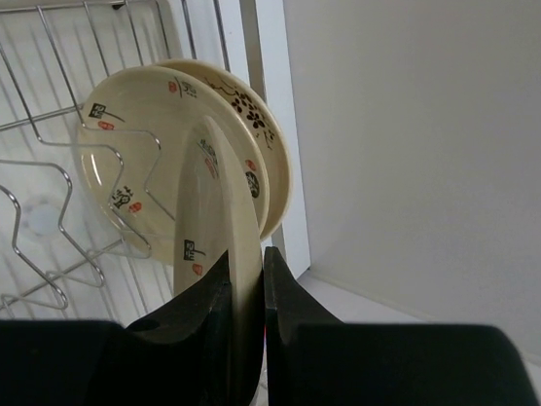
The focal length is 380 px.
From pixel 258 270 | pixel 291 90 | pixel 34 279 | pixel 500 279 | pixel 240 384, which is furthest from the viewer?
pixel 291 90

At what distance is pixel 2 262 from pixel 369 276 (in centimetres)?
47.9

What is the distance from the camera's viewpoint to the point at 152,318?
0.078 meters

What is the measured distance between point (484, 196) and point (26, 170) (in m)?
0.446

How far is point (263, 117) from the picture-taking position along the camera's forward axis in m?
0.249

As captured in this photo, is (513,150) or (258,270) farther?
(513,150)

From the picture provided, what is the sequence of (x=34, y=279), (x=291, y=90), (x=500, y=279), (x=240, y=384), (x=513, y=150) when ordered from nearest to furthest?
(x=240, y=384), (x=34, y=279), (x=513, y=150), (x=500, y=279), (x=291, y=90)

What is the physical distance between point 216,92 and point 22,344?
0.212 metres

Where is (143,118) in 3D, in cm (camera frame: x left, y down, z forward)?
(8.9, -5.9, 26.6)

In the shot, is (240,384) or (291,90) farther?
(291,90)

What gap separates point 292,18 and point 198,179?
36.2 centimetres

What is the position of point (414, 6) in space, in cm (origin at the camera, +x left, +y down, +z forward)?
(-14.7, -20.1, 38.8)

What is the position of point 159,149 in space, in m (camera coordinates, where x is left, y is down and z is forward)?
(0.079, -0.038, 0.269)

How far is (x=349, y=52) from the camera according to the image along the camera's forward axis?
0.453 m

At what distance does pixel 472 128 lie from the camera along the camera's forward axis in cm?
40.5

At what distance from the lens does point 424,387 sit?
1.23 inches

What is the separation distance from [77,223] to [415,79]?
369 mm

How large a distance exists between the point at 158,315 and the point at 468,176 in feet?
1.418

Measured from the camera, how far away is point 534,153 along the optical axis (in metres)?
0.380

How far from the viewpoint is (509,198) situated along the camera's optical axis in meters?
0.414

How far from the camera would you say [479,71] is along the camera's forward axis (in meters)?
0.378

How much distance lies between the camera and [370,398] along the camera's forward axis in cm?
3.1

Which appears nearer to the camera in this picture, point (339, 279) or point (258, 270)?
point (258, 270)
